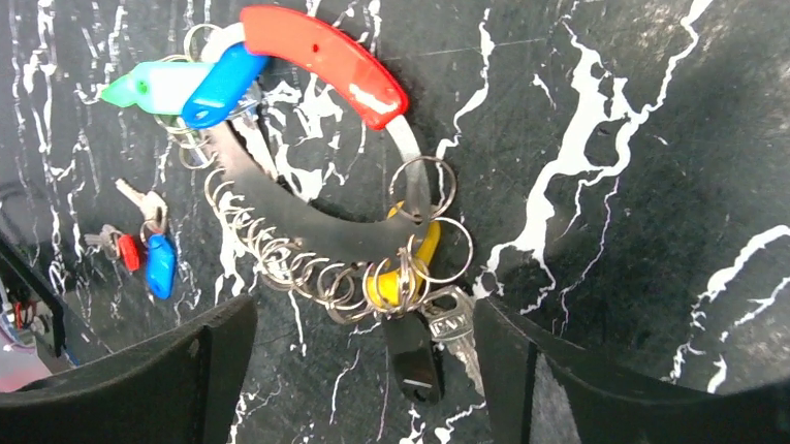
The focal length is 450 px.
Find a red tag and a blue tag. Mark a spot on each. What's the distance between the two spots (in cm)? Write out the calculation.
Red tag: at (128, 248), depth ≈ 28.1 cm
Blue tag: at (161, 253), depth ≈ 26.8 cm
Difference across the image ≈ 2.8 cm
Depth difference = 28.1 − 26.8 = 1.3 cm
Straight-line distance = √(difference across the image² + depth difference²) = √(2.8² + 1.3²) = 3.1 cm
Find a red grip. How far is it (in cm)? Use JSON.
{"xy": [286, 35], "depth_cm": 16.3}
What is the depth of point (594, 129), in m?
0.13
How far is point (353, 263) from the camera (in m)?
0.19
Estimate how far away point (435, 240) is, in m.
0.17
